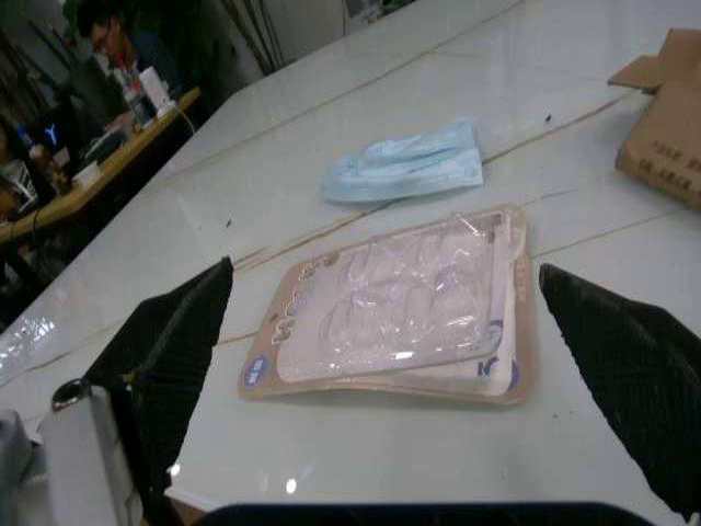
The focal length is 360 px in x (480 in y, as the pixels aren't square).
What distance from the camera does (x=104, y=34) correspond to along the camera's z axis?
2.058 m

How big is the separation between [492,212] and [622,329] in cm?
17.4

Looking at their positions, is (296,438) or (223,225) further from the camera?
(223,225)

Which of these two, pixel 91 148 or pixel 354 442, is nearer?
pixel 354 442

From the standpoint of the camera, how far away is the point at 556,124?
28.2cm

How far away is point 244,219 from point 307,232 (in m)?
0.128

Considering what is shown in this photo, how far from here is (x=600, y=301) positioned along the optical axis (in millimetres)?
90

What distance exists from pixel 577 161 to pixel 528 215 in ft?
0.167

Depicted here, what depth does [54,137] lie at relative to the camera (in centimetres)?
170.6

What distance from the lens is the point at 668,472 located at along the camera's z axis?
7.3cm

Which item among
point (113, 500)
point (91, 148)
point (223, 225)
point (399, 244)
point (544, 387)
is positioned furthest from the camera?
point (91, 148)

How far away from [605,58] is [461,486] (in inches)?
12.27

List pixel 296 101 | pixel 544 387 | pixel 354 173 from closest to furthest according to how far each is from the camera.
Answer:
pixel 544 387, pixel 354 173, pixel 296 101

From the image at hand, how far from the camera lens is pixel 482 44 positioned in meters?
0.449

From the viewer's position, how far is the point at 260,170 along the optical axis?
53.2cm

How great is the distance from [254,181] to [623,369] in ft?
1.583

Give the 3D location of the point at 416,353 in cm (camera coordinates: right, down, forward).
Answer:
(4.0, 3.7, 20.1)

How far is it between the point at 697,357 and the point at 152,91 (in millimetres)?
2061

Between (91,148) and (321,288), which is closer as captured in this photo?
(321,288)

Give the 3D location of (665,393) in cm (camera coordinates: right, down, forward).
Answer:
(6.6, 2.0, 7.3)

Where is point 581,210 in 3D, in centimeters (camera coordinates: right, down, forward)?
(14.5, -2.6, 21.8)

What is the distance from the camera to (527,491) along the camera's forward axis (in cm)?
14.5

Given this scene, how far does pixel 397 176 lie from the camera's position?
306 mm
